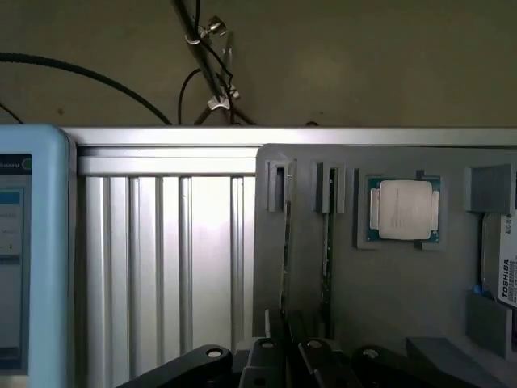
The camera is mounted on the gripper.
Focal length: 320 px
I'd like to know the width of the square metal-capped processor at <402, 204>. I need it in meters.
0.049 m

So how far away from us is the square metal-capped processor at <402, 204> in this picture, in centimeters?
22.1 cm

